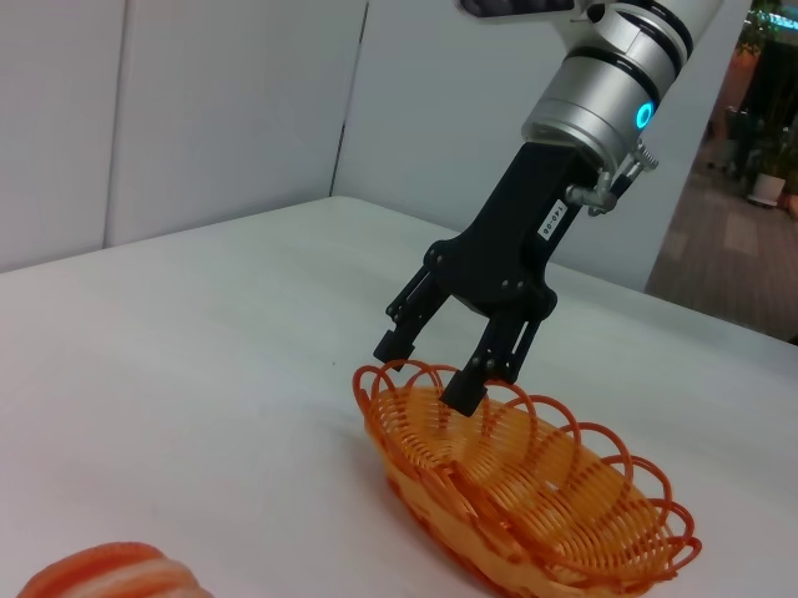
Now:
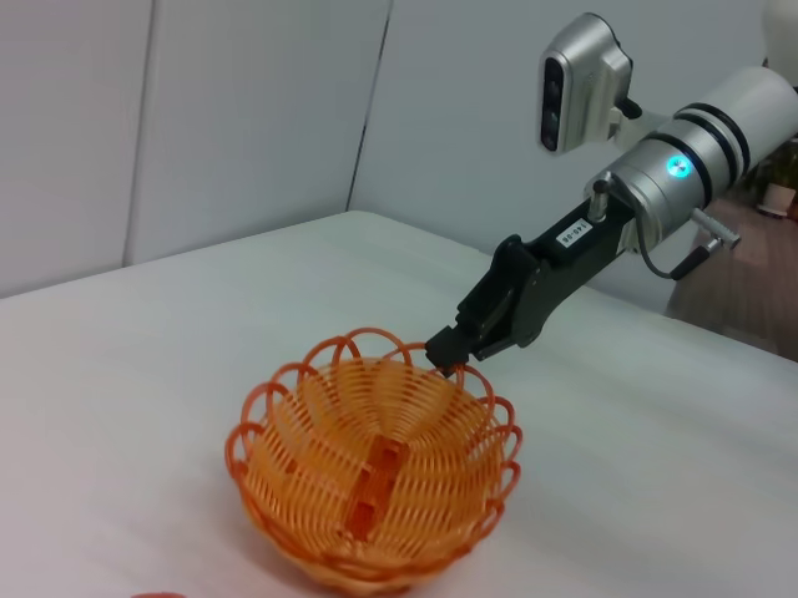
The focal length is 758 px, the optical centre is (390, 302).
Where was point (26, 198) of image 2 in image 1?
[1, 178]
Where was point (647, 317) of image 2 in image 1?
[626, 296]
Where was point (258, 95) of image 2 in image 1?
[236, 79]
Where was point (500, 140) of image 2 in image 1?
[480, 124]
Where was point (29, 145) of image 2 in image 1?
[3, 125]
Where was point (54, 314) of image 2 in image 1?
[30, 292]
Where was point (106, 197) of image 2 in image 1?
[83, 178]
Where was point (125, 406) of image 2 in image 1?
[98, 378]
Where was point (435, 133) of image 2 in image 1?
[416, 118]
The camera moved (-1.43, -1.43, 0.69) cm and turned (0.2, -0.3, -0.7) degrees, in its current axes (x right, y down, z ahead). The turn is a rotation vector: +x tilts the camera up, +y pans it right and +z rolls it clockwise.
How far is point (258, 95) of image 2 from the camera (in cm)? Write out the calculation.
Match in image 1: (236, 79)
Lens distortion: small
Without the rotation = (236, 79) rotated by (-0.2, 0.3, 0.7) degrees = (243, 80)
Parallax in x = 243 − 258 = -15 px
Pixels from centre = 243 − 390 = -147 px
Depth = (focal length × move right − pixels from centre × move ahead) ÷ parallax = (758 × (-1.43) − (-147) × 0.69) ÷ (-15) = (-1083.94 − (-101.43)) ÷ (-15) = -982.51 ÷ (-15) = 65.5 cm
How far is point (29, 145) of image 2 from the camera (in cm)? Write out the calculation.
Match in image 1: (3, 125)
Lens distortion: small
Without the rotation = (3, 125) rotated by (-0.2, 0.3, 0.7) degrees = (10, 124)
Parallax in y = 124 − 145 = -21 px
Pixels from centre = 124 − 302 = -178 px
Depth = (focal length × move down − pixels from centre × move ahead) ÷ parallax = (758 × (-1.43) − (-178) × 0.69) ÷ (-21) = (-1083.94 − (-122.82)) ÷ (-21) = -961.12 ÷ (-21) = 45.8 cm
